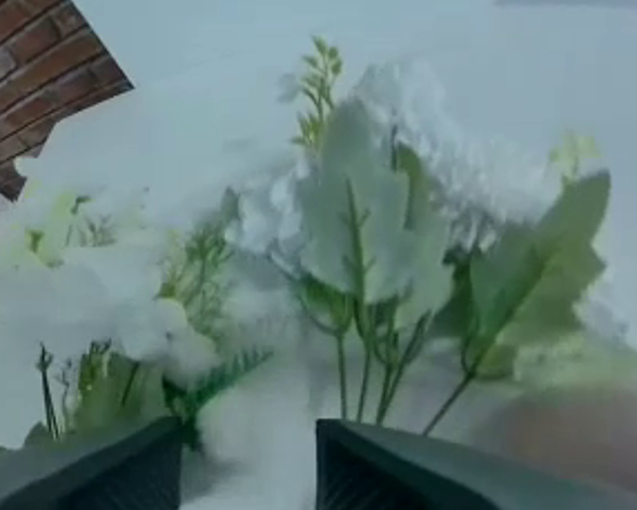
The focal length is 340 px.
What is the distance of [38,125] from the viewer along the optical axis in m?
0.56

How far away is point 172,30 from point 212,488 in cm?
40.9

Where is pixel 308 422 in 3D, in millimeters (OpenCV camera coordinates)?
(-3, 89, 169)

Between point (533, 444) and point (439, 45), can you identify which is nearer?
point (533, 444)

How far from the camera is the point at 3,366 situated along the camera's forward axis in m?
0.21

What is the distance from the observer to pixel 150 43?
30.5 centimetres

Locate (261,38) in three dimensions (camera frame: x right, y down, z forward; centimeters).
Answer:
(-5.4, -23.2, 32.1)

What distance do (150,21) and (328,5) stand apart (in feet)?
0.60

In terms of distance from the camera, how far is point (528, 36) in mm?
280

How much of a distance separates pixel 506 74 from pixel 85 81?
2.187 ft

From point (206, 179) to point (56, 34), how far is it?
1.612 ft

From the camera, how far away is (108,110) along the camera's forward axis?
0.35m

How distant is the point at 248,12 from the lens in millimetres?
291

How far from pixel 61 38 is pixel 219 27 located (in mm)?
376

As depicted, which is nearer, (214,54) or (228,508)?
(228,508)

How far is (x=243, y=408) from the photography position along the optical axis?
17.4cm

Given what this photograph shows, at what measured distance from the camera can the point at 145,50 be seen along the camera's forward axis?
31.1cm

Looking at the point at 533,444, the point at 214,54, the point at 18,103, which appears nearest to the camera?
the point at 533,444

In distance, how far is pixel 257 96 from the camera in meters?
0.30

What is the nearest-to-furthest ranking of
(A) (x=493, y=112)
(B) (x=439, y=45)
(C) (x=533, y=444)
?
(C) (x=533, y=444), (A) (x=493, y=112), (B) (x=439, y=45)

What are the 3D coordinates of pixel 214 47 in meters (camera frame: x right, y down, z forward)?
(-0.106, -0.229, 0.323)

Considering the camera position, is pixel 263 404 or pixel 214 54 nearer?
pixel 263 404

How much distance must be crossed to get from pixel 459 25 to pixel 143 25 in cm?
32.5
